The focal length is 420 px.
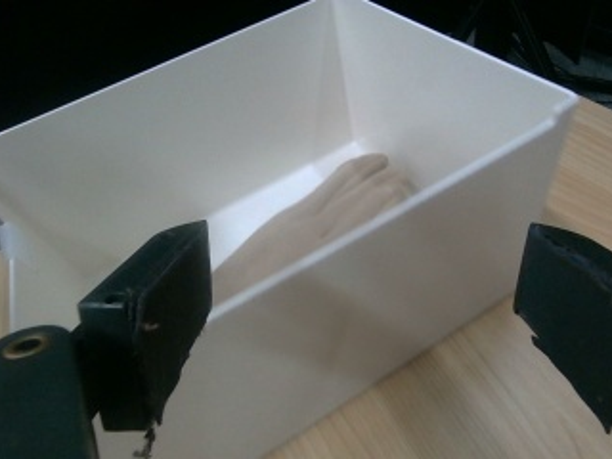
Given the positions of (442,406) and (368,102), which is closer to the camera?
(442,406)

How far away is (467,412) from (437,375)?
2.6 centimetres

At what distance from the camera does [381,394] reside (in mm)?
251

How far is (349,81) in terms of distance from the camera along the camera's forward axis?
1.153ft

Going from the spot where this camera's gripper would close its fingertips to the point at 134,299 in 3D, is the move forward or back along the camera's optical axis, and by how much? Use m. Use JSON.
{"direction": "back", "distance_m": 0.046}

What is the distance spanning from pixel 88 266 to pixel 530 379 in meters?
0.335

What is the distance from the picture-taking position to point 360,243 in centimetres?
15.7

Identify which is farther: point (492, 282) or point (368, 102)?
point (368, 102)

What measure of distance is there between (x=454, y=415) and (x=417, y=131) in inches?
7.40

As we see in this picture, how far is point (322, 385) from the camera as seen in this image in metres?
0.219

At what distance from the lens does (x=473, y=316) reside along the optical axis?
264 mm

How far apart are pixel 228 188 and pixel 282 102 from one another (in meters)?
0.090

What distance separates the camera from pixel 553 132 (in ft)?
0.567

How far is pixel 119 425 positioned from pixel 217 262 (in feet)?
0.917

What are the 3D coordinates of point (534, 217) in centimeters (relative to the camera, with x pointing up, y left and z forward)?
(0.7, -12.2, 21.7)

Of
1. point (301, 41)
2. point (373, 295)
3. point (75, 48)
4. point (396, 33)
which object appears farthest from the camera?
point (75, 48)

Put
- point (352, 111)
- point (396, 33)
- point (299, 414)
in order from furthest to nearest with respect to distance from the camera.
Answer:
point (352, 111)
point (396, 33)
point (299, 414)

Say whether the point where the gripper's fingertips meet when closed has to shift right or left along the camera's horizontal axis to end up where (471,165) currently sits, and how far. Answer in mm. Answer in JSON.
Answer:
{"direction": "right", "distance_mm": 53}

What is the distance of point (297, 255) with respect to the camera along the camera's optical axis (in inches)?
11.43

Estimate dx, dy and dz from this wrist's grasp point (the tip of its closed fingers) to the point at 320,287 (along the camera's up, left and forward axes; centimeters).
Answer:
(-1.6, 0.8, 5.0)

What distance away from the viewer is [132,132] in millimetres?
306

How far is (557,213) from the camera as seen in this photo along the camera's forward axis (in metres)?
0.306

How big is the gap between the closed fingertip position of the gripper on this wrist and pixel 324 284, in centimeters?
5.2

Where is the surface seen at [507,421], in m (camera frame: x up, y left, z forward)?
(-0.107, -0.113, 0.226)

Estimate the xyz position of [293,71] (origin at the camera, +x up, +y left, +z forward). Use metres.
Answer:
(0.127, 0.010, 0.334)

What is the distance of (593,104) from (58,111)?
17.52 inches
